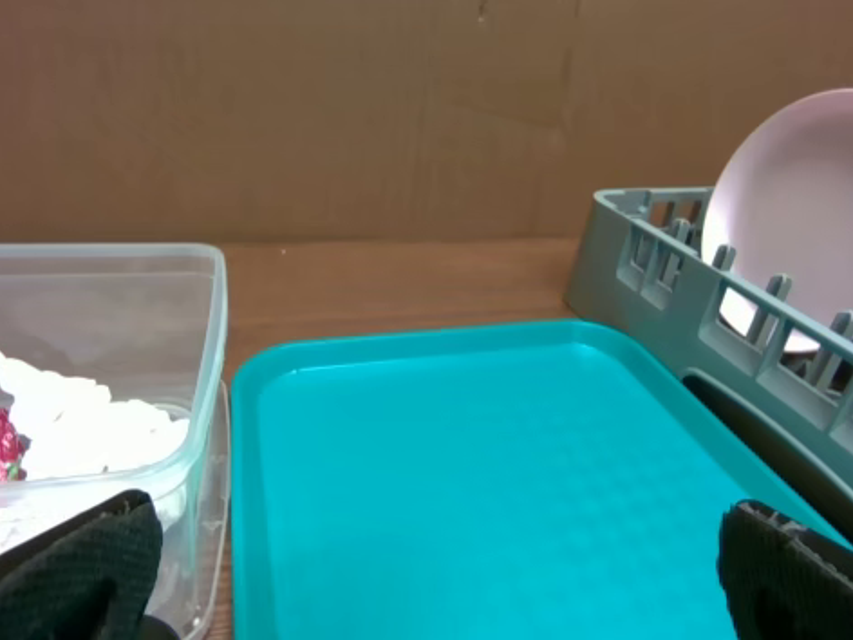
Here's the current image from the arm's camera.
### In image terms, is the teal serving tray seen at [490, 478] left of the end effector? True or false?
false

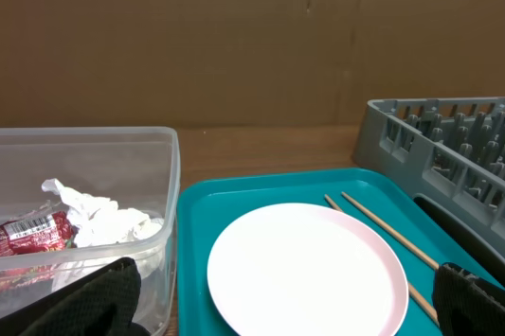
### In image terms, is the teal serving tray seen at [221, 199] left of the end effector? True or false?
true

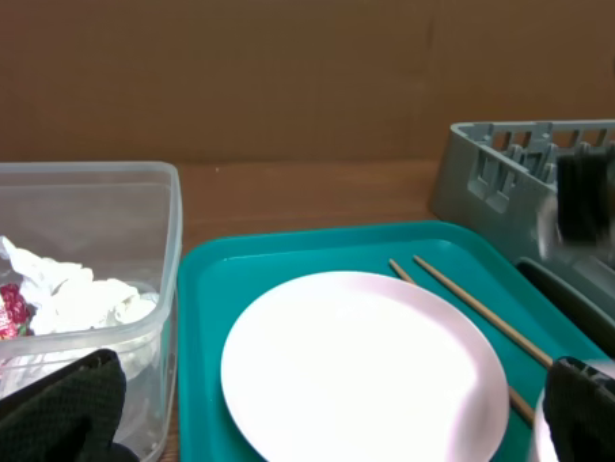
### In image terms, is the teal serving tray seen at [240, 265] left of the end effector? True or false?
true

